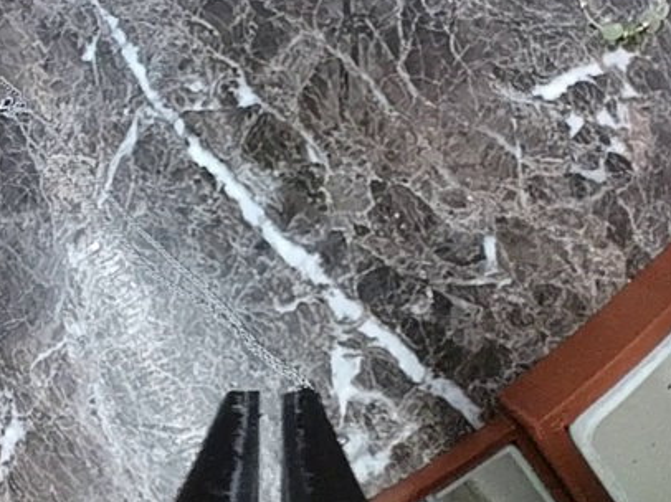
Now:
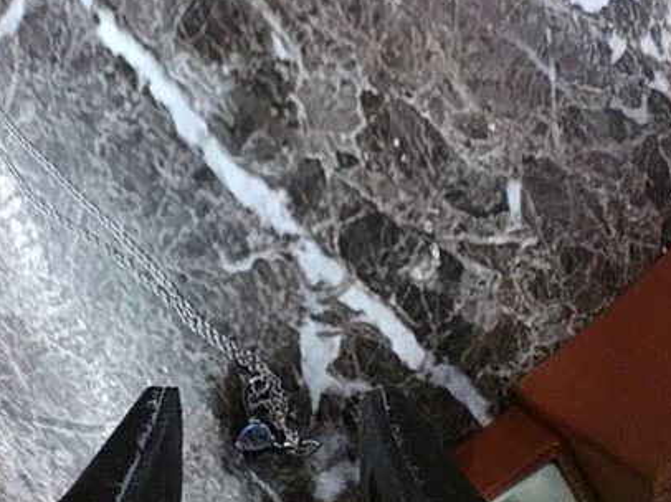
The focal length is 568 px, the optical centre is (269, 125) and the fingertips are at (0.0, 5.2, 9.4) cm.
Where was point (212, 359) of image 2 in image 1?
[268, 375]
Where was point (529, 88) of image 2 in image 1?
[499, 166]
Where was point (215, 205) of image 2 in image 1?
[270, 266]
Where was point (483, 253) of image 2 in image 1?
[467, 292]
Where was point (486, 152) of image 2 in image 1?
[466, 217]
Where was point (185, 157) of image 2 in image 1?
[250, 234]
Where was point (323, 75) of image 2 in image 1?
[343, 171]
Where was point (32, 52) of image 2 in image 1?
[143, 167]
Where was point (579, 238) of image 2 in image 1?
[548, 277]
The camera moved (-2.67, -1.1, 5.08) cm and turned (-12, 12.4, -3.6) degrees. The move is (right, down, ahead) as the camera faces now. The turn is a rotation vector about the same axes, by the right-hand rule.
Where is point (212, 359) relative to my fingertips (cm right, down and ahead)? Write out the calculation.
Match in image 1: (268, 375)
Lens distortion: too large to triangulate
Estimated depth ≈ 11.4 cm
Right of the camera ≈ -1.2 cm
Down from the camera ≈ 5.0 cm
Offset = (right, down, depth) − fingertips = (-1.2, 5.0, 11.4) − (0.0, 5.2, 9.4) = (-1.2, -0.2, 2.0) cm
Between the fingers? no
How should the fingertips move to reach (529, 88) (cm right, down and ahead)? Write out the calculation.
Match in image 1: (499, 166)
Lens distortion: noticeable, but triangulation still works here
Corrected for the turn = (499, 166) rotated by (12, -12.4, 3.6) degrees = (367, 57)
Parallax in x = 367 − 529 = -162 px
Pixels from centre = 367 − 269 = 98 px
Depth = (focal length × move right − pixels from centre × move ahead) ÷ parallax = (568 × (-2.67) − 98 × 5.08) ÷ (-162) = (-1516.56 − 497.84) ÷ (-162) = -2014.4 ÷ (-162) = 12.4 cm
Right of the camera ≈ 6.2 cm
Down from the camera ≈ -0.9 cm
Offset = (right, down, depth) − fingertips = (6.2, -0.9, 12.4) − (0.0, 5.2, 9.4) = (6.2, -6.1, 3.0) cm
Between the fingers? no
